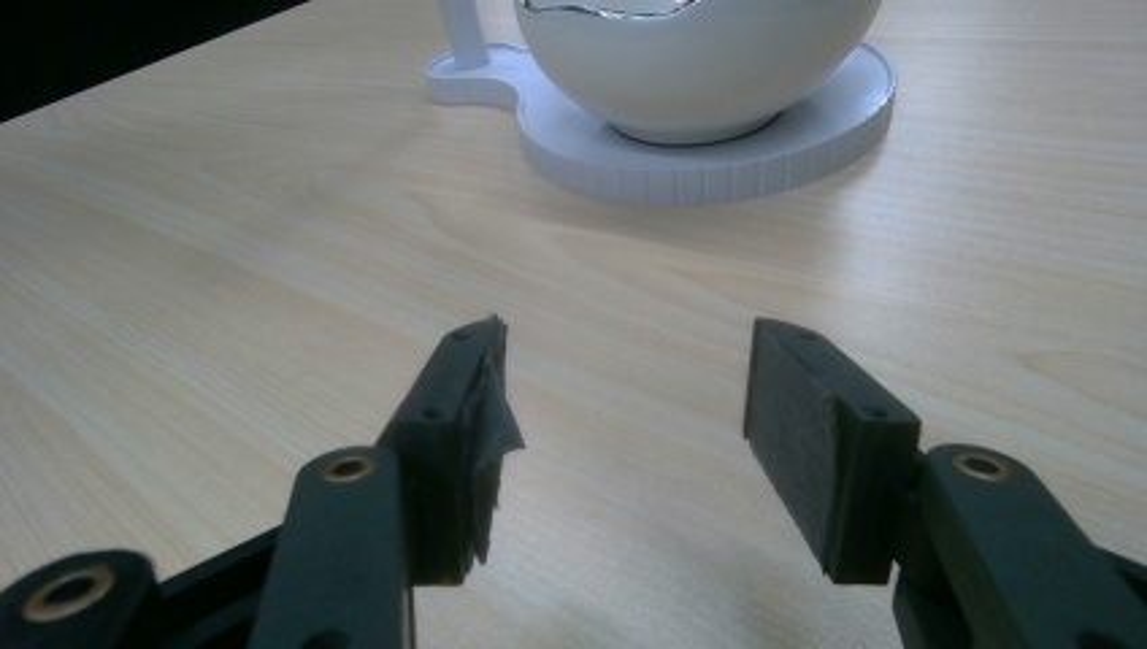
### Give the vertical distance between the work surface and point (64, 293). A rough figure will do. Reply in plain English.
Measured up from the work surface, point (64, 293) is at 0 cm.

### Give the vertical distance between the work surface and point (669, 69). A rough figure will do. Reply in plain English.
Relative to the work surface, the height of point (669, 69) is 5 cm.

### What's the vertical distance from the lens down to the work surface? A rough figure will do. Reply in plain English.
The lens's height over the work surface is 12 cm.

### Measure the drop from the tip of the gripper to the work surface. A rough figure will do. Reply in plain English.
The tool tip's height over the work surface is 4 cm.

